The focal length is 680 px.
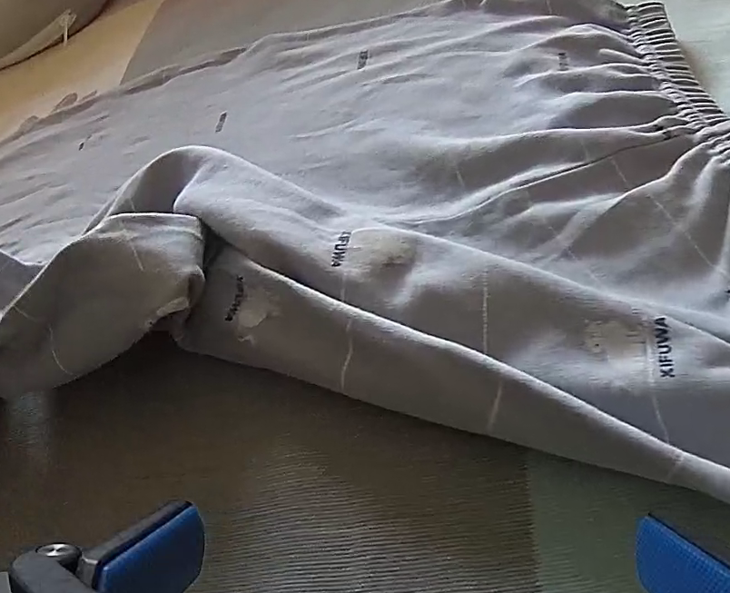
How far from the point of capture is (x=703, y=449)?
0.17 metres

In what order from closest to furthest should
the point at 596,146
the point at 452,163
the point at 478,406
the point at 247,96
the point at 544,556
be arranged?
the point at 544,556 → the point at 478,406 → the point at 596,146 → the point at 452,163 → the point at 247,96

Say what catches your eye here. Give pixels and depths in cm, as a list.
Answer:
- bed sheet (353, 458): 21.7 cm

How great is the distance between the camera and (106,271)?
236mm

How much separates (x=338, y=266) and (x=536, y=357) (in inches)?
2.86

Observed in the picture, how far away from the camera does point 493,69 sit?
327 mm

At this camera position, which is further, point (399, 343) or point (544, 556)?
point (399, 343)

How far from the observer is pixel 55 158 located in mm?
422

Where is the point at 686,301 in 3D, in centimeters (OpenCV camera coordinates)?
(10.7, 0.0, 20.8)

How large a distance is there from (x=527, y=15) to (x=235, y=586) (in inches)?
12.77

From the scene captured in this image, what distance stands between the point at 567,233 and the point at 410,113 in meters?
0.12

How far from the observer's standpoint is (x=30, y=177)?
41.8cm

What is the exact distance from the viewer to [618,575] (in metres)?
0.17

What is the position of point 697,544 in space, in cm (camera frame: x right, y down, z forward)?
(5.7, 4.2, 10.0)

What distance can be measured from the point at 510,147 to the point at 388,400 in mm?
119

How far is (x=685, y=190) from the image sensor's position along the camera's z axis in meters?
0.23

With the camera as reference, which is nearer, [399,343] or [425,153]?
[399,343]

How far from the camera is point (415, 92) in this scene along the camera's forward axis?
1.084ft
